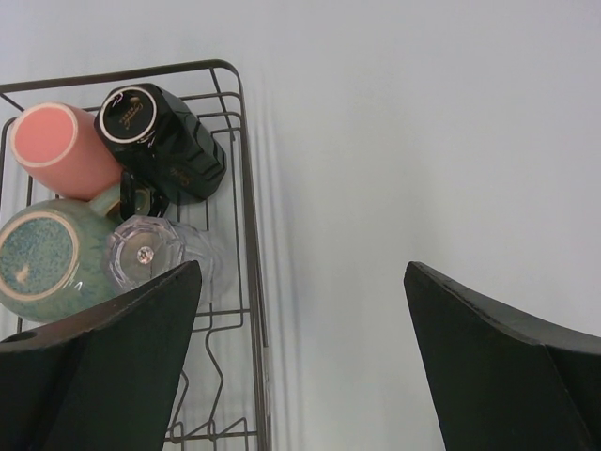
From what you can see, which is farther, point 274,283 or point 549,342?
point 274,283

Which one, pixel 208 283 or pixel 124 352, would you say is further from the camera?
pixel 208 283

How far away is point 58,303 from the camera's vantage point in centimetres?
28.2

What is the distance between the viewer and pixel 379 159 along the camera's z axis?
0.39 metres

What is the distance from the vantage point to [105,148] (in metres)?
0.31

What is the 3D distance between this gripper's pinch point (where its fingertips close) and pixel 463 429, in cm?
7.8

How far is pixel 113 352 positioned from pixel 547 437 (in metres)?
0.09

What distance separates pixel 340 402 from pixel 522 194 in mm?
279

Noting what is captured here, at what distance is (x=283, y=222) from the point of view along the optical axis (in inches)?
15.19

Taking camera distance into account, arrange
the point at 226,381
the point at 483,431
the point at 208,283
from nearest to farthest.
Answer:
1. the point at 483,431
2. the point at 208,283
3. the point at 226,381

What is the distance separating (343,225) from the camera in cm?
38.1

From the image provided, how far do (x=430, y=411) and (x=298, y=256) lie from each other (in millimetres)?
193

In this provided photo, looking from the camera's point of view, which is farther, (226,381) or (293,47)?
(293,47)

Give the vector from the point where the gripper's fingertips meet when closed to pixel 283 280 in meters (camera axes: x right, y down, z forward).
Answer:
(-0.021, 0.037, 0.224)

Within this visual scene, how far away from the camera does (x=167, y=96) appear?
0.941ft

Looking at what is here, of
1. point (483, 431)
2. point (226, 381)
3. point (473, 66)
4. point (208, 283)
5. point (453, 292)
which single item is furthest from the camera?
point (473, 66)

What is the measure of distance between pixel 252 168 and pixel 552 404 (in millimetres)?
367

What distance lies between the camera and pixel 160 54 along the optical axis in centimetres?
44.1

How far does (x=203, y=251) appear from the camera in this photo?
0.31 m

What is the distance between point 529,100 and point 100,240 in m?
0.45

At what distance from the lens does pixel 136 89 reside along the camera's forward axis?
278 mm

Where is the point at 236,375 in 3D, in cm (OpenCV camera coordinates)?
(-6.7, 14.4, 35.8)

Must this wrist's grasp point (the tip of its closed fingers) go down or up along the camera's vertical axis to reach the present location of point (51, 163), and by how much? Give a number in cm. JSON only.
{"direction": "up", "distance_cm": 6.6}

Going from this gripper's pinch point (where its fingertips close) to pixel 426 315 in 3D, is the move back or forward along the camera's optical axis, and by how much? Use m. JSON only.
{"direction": "back", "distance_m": 0.025}

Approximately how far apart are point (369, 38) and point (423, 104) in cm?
10.4

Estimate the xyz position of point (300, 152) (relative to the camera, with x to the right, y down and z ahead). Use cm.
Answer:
(-0.5, -8.2, 40.1)

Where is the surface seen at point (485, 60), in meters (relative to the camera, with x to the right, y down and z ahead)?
(0.204, -0.189, 0.411)
